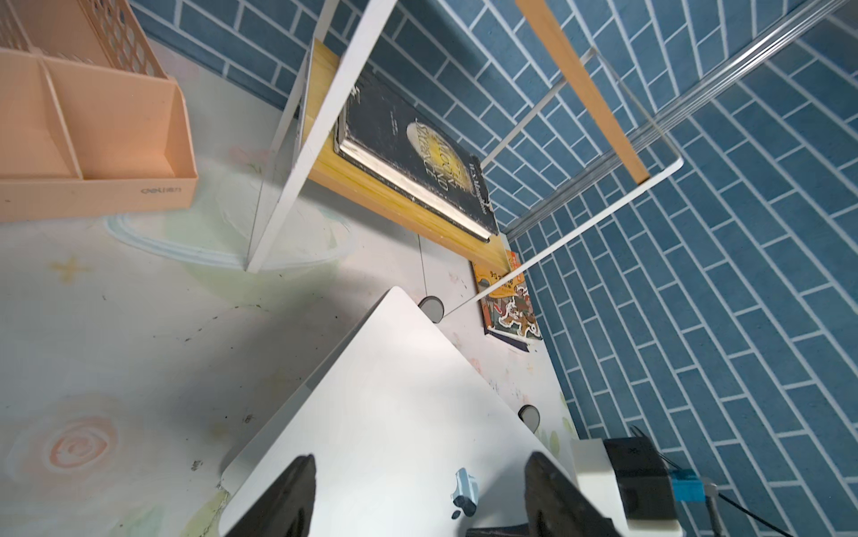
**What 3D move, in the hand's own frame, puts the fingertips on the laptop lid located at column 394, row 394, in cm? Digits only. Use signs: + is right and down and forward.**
-2.1, 9.7, 11.7

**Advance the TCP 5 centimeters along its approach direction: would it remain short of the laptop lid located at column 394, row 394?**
yes

